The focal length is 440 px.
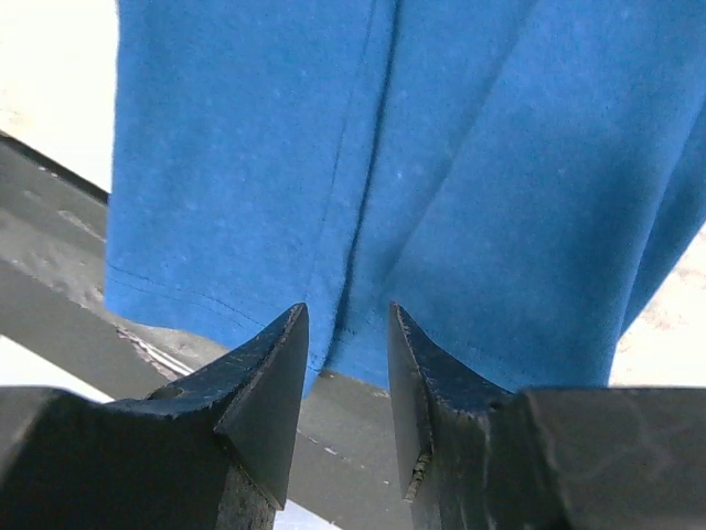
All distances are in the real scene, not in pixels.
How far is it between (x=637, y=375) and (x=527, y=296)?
0.06 metres

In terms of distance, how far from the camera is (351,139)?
6.20 inches

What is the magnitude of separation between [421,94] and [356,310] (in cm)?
9.2

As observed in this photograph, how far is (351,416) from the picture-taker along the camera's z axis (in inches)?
8.65

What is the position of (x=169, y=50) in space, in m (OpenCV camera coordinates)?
(-0.073, -0.080, 0.162)

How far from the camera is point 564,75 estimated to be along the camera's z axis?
13.6 centimetres

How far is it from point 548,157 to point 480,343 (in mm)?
78

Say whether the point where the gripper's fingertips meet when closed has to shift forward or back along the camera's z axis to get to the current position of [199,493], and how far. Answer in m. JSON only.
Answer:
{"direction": "back", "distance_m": 0.088}

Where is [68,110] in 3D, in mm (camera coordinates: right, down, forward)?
(-132, -68, 193)

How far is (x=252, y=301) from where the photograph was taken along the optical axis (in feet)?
0.65

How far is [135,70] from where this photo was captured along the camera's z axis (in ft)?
0.55

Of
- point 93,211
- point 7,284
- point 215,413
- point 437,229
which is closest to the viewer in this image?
point 215,413

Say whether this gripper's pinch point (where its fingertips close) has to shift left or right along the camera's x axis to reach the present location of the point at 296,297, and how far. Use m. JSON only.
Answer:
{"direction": "left", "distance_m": 0.023}

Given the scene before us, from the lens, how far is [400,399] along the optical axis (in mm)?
106

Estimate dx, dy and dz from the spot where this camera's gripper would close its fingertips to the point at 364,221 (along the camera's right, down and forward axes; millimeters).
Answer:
(6, -35, 27)

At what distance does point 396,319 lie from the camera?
13.0cm

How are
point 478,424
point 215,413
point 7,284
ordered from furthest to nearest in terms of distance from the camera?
point 7,284, point 215,413, point 478,424

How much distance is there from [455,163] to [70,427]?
141mm

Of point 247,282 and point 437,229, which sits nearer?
point 437,229

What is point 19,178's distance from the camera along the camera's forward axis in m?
0.21

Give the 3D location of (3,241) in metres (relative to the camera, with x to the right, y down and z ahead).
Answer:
(-0.192, -0.012, 0.230)

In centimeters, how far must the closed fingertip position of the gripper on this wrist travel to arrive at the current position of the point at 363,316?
4.2

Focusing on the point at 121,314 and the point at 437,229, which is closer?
the point at 437,229

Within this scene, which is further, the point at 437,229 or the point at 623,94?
the point at 437,229

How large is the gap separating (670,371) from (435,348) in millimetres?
129

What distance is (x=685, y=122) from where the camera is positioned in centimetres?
13.3

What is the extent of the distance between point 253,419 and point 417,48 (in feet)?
0.41
